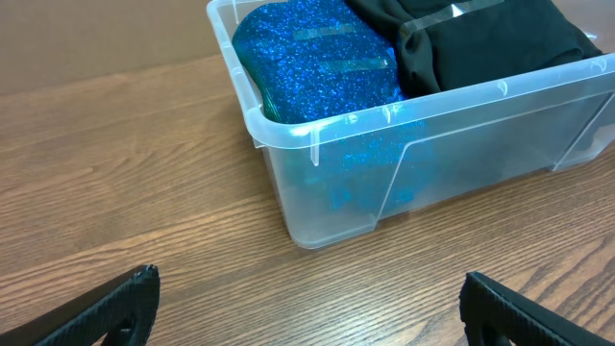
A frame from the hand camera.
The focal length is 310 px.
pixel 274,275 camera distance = 250 millimetres
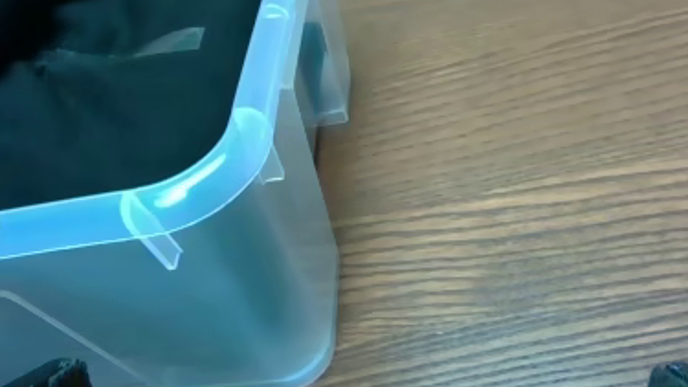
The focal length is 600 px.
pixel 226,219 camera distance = 165 millimetres
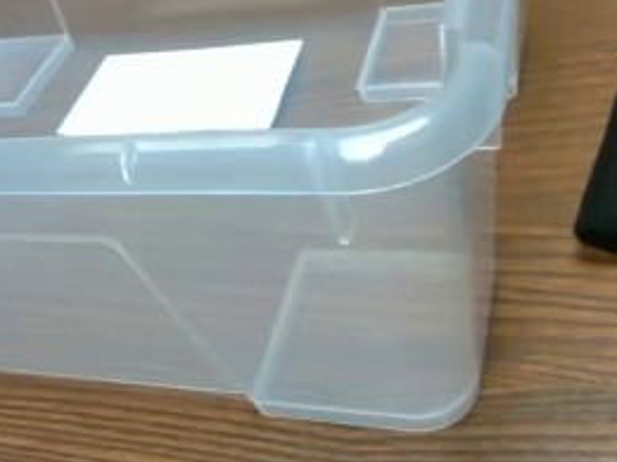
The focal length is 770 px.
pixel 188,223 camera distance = 180 millimetres
